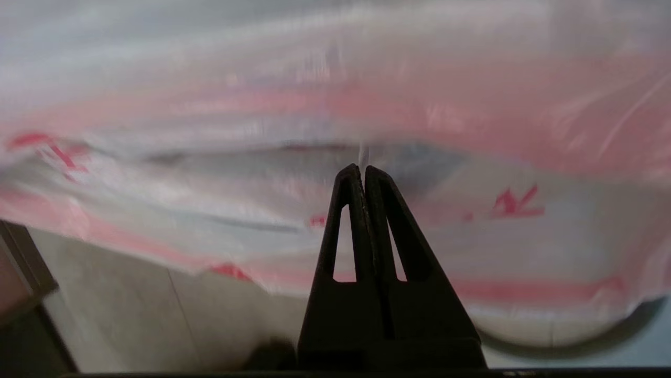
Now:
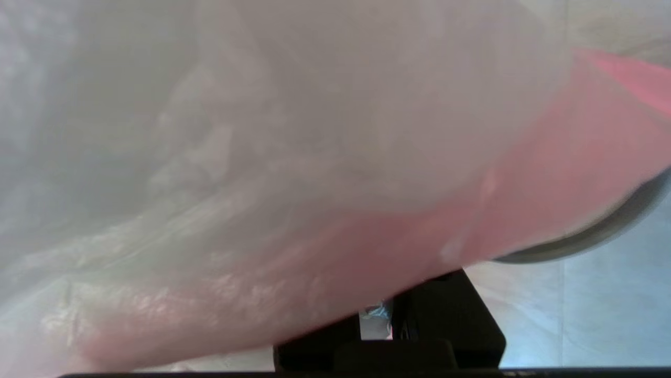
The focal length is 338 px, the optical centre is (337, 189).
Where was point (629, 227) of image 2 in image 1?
[611, 347]
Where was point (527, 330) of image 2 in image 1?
out of view
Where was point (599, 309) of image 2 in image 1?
out of view
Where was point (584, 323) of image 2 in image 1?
out of view
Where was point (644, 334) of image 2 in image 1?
out of view
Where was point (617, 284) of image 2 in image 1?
out of view
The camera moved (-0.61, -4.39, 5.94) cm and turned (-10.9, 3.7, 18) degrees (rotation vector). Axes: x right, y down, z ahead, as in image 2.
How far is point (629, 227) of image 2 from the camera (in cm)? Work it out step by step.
Match in image 1: (611, 347)
Lens distortion: small
Corrected for the turn = (611, 347) rotated by (10.9, -3.7, -18) degrees = (588, 191)
Disparity in x = 588 - 629 = -41 px
Pixels from centre = 588 - 337 = 251 px
Depth = (focal length * move right - pixels from centre * move ahead) / disparity = (338 * (-0.61) - 251 * 5.94) / (-41) = (-206.18 - 1490.94) / (-41) = -1697.12 / (-41) = 41.4 cm
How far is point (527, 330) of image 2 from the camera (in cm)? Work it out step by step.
Match in image 1: out of view, so can't triangulate
Depth: about 56.1 cm
